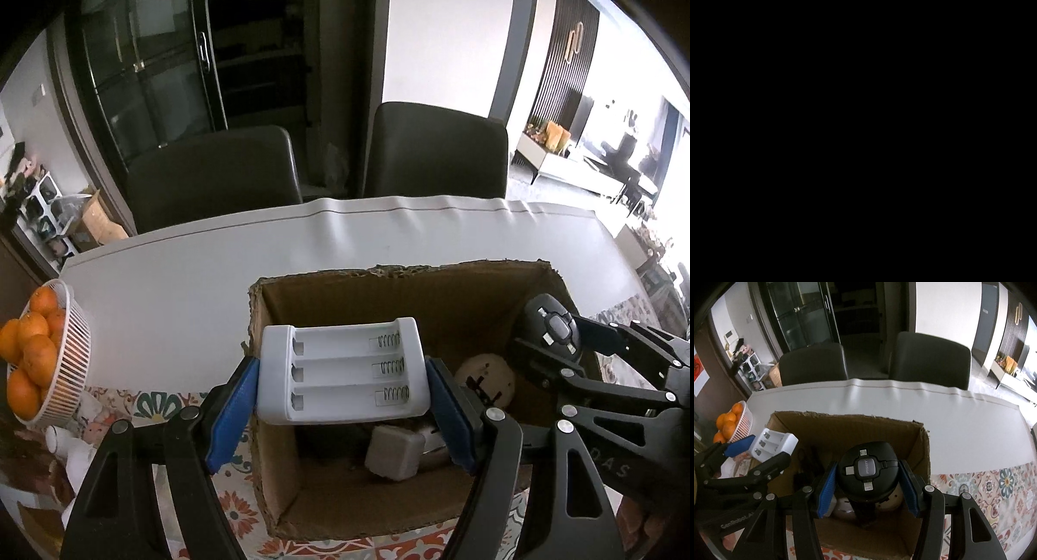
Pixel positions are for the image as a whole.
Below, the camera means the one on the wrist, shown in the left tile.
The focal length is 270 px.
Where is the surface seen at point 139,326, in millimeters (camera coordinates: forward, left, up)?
(297, 290, -48)

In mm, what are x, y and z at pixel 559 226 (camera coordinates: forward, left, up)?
(436, -494, 152)

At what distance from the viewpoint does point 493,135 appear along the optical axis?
1.659 ft

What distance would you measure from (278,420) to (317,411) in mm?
17

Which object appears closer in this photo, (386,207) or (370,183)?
(386,207)

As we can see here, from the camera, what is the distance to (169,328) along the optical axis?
0.298 meters

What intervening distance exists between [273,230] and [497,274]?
1.059 ft

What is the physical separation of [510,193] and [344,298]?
223.2 cm

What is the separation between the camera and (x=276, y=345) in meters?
0.118

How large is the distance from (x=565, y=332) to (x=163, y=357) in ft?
1.307

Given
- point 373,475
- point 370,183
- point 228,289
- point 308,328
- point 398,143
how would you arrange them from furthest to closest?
point 370,183, point 398,143, point 228,289, point 373,475, point 308,328

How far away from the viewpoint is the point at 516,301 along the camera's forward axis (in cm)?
21.2

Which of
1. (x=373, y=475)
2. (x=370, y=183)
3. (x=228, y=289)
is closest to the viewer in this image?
(x=373, y=475)

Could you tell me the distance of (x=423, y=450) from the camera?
0.203 m

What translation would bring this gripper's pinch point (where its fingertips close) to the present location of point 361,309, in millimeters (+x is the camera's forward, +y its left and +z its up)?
(61, -14, 23)

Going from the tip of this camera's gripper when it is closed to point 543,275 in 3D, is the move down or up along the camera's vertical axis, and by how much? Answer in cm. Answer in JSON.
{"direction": "up", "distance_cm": 5.0}

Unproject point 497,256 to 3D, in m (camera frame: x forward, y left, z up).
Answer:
(0.373, -0.251, 0.058)

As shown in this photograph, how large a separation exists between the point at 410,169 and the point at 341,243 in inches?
13.21

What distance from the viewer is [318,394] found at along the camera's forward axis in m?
0.111

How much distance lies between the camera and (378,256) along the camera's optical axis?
367 millimetres

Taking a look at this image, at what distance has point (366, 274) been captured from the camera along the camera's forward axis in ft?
0.520

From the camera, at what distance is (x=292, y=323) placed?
198mm

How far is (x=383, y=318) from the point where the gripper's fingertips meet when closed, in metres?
0.085

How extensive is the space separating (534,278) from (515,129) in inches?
110.13

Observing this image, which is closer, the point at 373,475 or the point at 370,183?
the point at 373,475

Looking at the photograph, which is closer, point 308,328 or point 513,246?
point 308,328

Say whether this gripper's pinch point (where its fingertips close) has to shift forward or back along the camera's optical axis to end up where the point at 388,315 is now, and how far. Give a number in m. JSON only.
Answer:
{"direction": "forward", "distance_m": 0.072}
